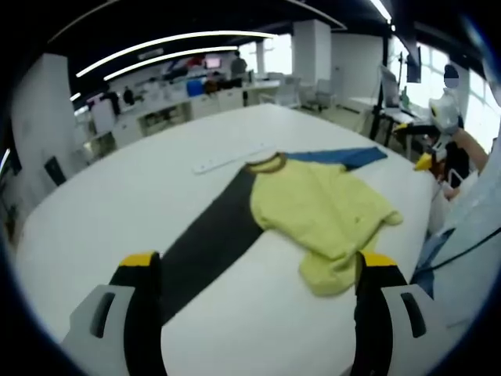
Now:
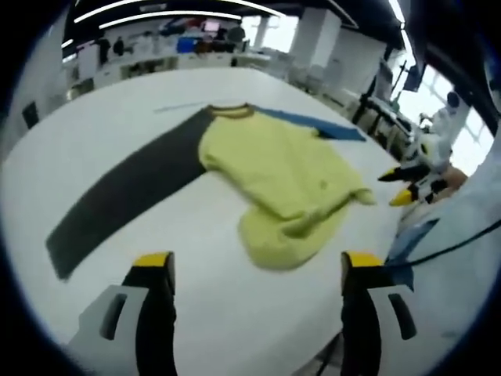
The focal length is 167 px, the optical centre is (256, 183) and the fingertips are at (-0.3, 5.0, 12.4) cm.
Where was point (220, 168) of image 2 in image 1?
[274, 225]
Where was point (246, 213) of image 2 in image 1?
[303, 260]
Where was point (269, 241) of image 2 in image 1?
[324, 278]
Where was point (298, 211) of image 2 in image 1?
[342, 252]
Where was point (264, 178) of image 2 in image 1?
[310, 227]
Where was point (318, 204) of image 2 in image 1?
[357, 240]
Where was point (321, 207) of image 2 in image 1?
[358, 241]
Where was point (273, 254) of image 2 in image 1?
[328, 287]
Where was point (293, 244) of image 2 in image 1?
[341, 275]
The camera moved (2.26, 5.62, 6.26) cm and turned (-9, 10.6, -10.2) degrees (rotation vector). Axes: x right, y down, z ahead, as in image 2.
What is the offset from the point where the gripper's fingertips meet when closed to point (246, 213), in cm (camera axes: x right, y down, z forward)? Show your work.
In image 1: (303, 260)
Lens distortion: too large to triangulate
Depth by eye ≈ 21.4 cm
Right of the camera = (x - centre x) × depth / focal length = (246 - 256) × 21.4 / 167 = -1.3 cm
Down from the camera = (y - centre y) × depth / focal length = (213 - 183) × 21.4 / 167 = 3.8 cm
Offset = (right, down, depth) - fingertips = (-1.3, 3.8, 21.4) - (-0.3, 5.0, 12.4) = (-1.0, -1.2, 9.0) cm
Between the fingers? no
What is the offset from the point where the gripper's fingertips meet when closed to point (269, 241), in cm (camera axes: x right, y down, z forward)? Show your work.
In image 1: (324, 278)
Lens distortion: too large to triangulate
Depth by eye ≈ 17.9 cm
Right of the camera ≈ 1.5 cm
Down from the camera ≈ 6.5 cm
Offset = (right, down, depth) - fingertips = (1.5, 6.5, 17.9) - (-0.3, 5.0, 12.4) = (1.8, 1.5, 5.5) cm
Between the fingers? no
